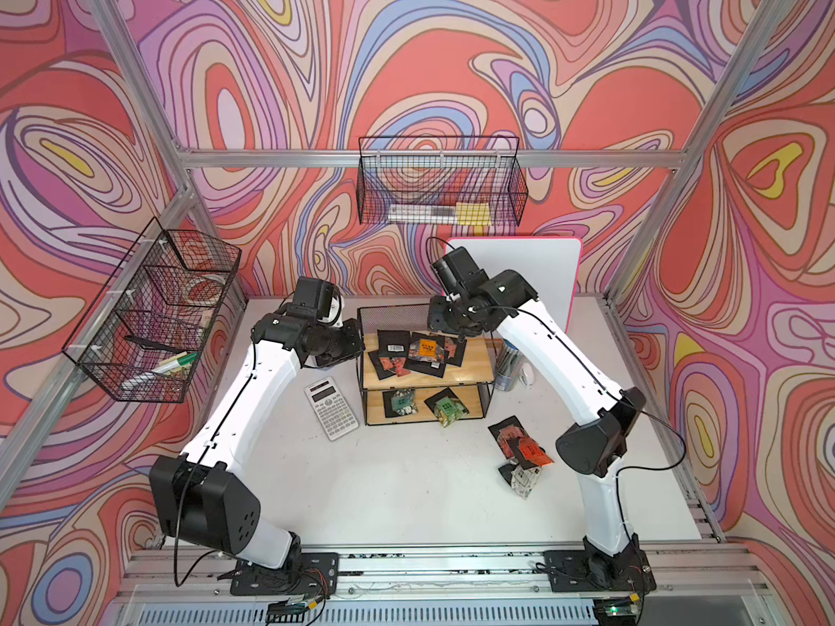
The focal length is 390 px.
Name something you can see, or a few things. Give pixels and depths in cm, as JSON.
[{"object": "white scientific calculator", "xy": [329, 405], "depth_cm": 97.1}, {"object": "white strip box in basket", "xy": [399, 215], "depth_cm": 83.6}]
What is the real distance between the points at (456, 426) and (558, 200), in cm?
64.6
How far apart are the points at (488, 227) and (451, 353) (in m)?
0.420
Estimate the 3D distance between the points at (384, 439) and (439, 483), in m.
0.163
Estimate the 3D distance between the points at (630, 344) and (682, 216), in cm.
38.4
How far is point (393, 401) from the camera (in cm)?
97.2
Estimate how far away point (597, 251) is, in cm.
114.6
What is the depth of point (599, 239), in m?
1.112
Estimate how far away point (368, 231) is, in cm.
109.2
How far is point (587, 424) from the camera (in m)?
0.515
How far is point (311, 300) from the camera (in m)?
0.612
